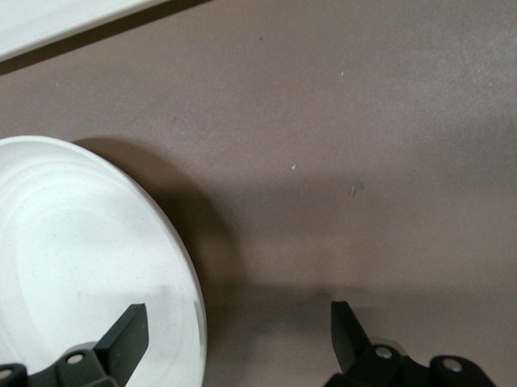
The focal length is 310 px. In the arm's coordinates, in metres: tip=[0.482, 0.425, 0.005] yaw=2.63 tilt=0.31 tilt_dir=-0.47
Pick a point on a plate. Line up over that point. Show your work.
Plate: at (90, 249)
Where the gripper would land: (245, 301)
Offset right in the image ≈ -0.096 m
Offset up in the image ≈ 0.024 m
Image right, in the arm's axes = (cos(yaw), sin(yaw)) = (cos(2.63), sin(2.63)) = (-0.872, 0.490)
Image up, in the arm's axes = (-sin(yaw), cos(yaw)) = (-0.490, -0.872)
Move = offset right × image right + offset up × image up = -0.096 × (-0.872, 0.490) + 0.024 × (-0.490, -0.872) = (0.072, -0.068) m
Goal = tip + move = (0.482, 0.425) + (0.072, -0.068) = (0.554, 0.357) m
Distance to move = √(0.072² + (-0.068)²) = 0.099 m
Lined up already (within 0.02 m)? 0.099 ≥ 0.02, so no
